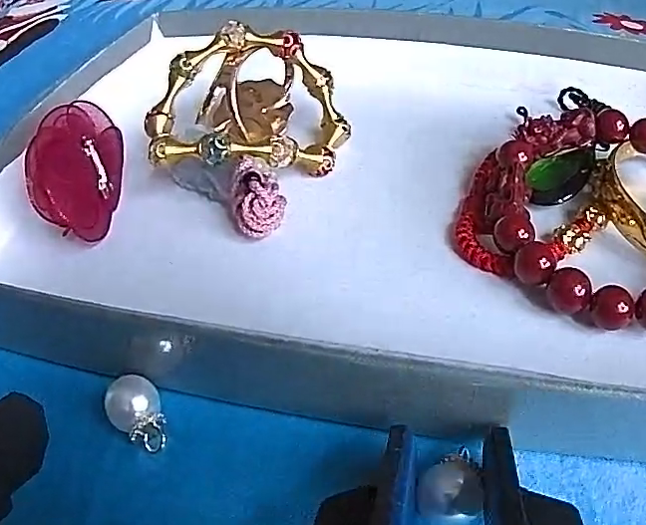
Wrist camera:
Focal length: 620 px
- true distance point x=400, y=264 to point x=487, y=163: 49 mm
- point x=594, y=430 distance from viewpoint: 113 mm
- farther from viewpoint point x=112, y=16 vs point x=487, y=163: point x=112, y=16
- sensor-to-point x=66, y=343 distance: 149 mm
